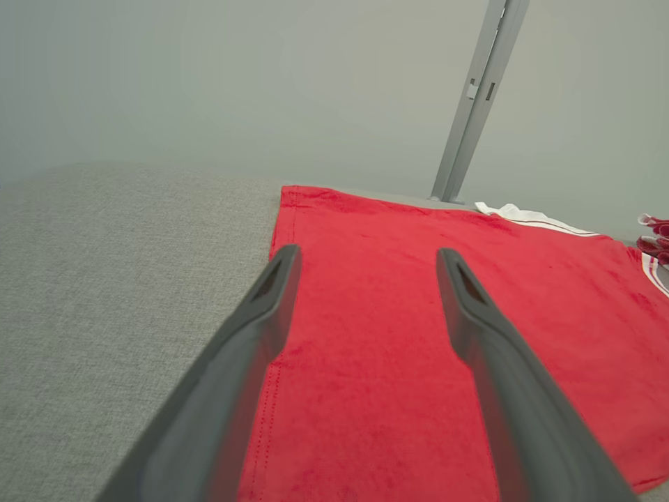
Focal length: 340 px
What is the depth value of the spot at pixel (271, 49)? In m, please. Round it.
0.57 m.

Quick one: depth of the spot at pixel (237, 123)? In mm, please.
640 mm.

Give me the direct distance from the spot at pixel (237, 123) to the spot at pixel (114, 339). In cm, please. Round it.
52 cm.

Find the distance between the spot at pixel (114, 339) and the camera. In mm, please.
212 mm.

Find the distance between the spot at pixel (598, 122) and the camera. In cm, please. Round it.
64 cm.

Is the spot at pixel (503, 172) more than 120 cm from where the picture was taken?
No.

